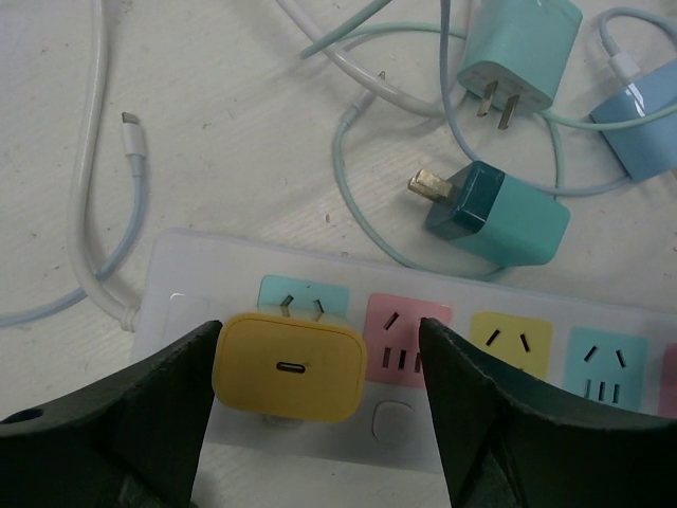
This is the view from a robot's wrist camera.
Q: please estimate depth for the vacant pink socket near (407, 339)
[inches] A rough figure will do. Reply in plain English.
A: The camera is separated from the vacant pink socket near (407, 339) by 6 inches.
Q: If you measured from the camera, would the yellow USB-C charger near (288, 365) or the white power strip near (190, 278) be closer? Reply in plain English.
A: Depth-wise, of the yellow USB-C charger near (288, 365) and the white power strip near (190, 278), the nearer is the yellow USB-C charger.
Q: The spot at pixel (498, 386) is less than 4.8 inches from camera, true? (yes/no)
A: yes
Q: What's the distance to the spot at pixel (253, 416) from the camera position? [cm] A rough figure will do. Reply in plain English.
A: Looking through the camera, the spot at pixel (253, 416) is about 15 centimeters away.
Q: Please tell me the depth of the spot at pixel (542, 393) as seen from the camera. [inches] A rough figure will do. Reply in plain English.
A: The depth of the spot at pixel (542, 393) is 3 inches.
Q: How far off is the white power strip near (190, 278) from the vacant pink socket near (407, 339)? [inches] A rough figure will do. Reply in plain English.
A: Measured point to point, the vacant pink socket near (407, 339) and the white power strip near (190, 278) are 3 inches apart.
